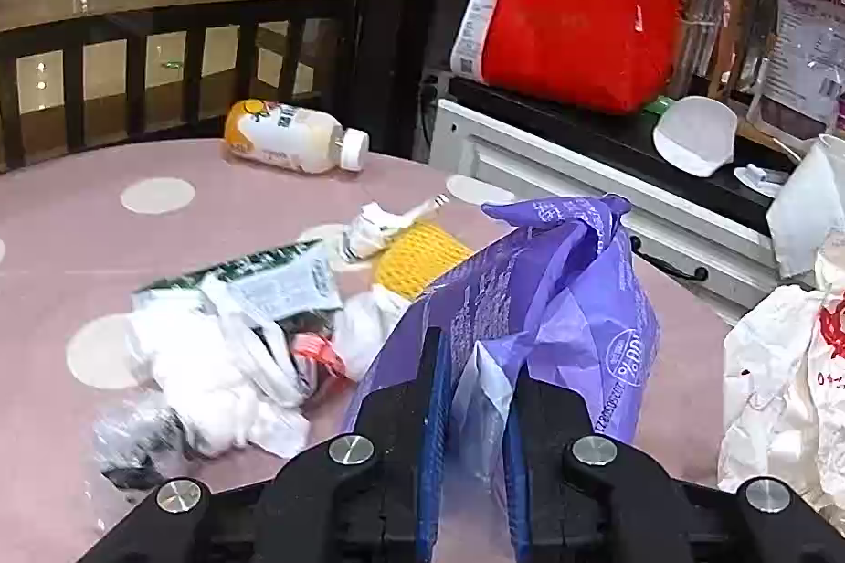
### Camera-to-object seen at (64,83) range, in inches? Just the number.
34

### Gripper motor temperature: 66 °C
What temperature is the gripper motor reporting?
The gripper motor is reporting 66 °C.

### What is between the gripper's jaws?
A purple plastic bag

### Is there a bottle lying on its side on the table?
Yes, there is.

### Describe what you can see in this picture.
A black gripper is at a pink table with white spots, with a purple bag, a bottle on its side and a pile of crumpled white items and wrappers, and a white cabinet stands behind.

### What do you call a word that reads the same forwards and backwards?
It is called a palindrome.

